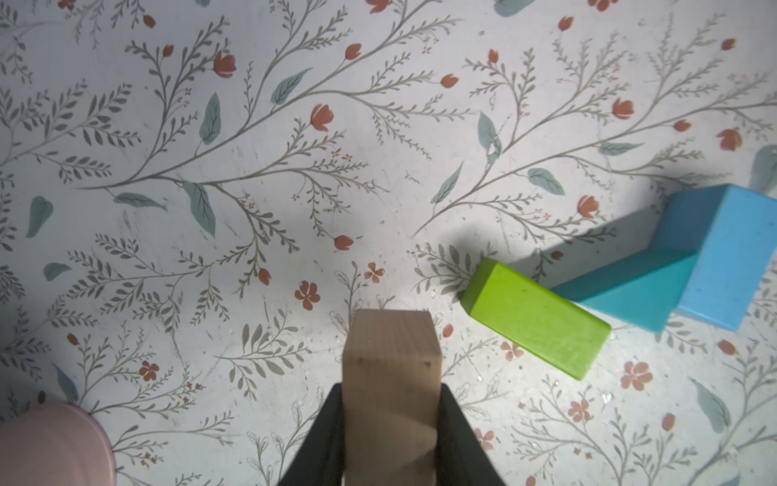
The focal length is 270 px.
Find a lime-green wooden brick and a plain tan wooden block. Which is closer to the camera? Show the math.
Lime-green wooden brick: at (538, 319), depth ≈ 12.9 cm
Plain tan wooden block: at (392, 357), depth ≈ 7.8 cm
Compare the depths: 7.8 < 12.9
Closer to the camera: plain tan wooden block
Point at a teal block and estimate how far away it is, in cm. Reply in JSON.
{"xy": [635, 289], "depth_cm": 12.5}
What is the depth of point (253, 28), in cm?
17.2
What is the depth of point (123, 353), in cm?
18.7
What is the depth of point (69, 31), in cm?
18.7
